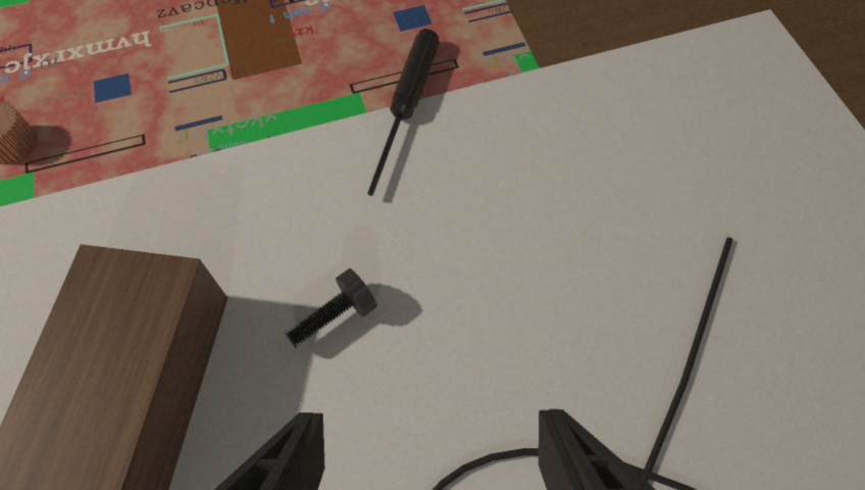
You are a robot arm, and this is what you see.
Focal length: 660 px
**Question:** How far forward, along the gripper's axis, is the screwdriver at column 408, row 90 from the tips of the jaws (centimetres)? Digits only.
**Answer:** 28.2

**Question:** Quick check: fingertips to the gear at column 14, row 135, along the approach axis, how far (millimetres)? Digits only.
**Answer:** 265

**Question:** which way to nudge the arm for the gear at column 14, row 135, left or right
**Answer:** left

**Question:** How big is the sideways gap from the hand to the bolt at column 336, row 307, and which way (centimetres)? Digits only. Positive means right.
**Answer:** -4.5

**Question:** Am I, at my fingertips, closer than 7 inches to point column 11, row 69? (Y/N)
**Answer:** N

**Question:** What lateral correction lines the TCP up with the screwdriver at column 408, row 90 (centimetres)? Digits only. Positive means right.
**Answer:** -1.2

